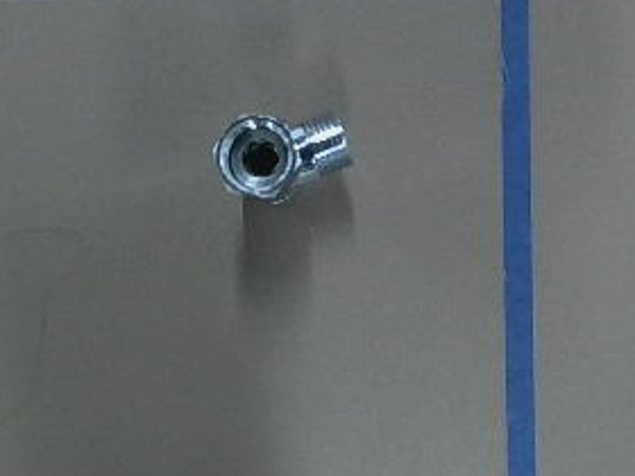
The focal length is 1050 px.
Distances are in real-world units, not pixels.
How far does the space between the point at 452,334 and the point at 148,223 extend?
0.377 ft

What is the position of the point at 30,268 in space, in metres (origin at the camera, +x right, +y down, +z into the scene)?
(-0.103, 0.011, 0.376)

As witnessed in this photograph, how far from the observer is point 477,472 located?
1.216 feet

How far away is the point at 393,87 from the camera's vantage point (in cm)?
37.0

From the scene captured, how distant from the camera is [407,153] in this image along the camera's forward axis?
14.57 inches

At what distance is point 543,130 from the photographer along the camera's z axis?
0.368 m

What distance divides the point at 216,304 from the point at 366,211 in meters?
0.063

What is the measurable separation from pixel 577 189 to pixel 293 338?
0.113 metres

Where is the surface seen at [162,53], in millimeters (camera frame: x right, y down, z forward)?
(-55, -66, 373)

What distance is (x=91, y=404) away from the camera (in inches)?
14.79

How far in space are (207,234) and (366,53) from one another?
8.6 centimetres

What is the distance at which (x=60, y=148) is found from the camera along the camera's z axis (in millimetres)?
375

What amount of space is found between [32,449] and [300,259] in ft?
0.386

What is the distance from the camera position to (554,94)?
368 mm

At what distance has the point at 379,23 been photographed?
14.56 inches

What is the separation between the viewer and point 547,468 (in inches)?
14.55

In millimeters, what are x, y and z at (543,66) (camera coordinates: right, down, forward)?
(80, -61, 368)

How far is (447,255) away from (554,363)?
0.176 ft
